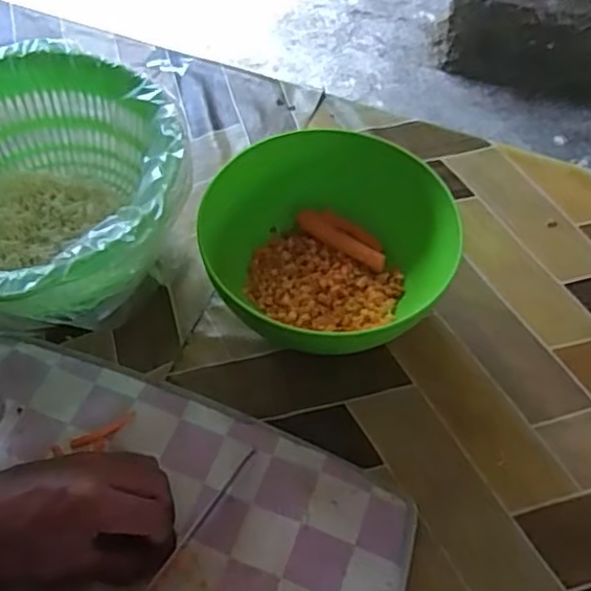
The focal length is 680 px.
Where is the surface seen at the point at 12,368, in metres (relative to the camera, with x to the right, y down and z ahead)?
(-0.213, 0.055, 0.497)

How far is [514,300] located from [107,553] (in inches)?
14.45

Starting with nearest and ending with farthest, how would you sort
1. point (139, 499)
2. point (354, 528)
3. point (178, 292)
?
1. point (139, 499)
2. point (354, 528)
3. point (178, 292)

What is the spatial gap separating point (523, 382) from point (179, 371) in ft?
0.854

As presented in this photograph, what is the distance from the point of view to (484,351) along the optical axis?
0.535 meters

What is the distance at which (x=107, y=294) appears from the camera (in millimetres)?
481

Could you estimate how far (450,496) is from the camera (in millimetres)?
476

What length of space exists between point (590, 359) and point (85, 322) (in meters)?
0.384

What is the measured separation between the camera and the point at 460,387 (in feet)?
1.696

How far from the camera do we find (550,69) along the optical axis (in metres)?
2.056

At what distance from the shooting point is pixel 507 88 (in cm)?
215.4

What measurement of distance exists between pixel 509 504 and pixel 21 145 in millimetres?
476

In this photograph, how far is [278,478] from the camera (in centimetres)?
46.3

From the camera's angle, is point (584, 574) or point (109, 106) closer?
point (584, 574)

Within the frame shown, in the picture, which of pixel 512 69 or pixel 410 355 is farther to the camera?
pixel 512 69

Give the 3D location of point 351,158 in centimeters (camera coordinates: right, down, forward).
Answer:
(4.4, -10.8, 53.8)

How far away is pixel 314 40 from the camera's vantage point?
7.423ft

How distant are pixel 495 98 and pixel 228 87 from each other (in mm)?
1708

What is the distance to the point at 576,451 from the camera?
500mm

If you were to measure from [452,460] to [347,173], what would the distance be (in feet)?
0.757

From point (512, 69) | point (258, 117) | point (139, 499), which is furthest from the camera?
point (512, 69)

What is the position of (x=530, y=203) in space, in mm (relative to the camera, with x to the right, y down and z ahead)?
(209, -82, 621)

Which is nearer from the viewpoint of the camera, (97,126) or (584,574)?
(584,574)
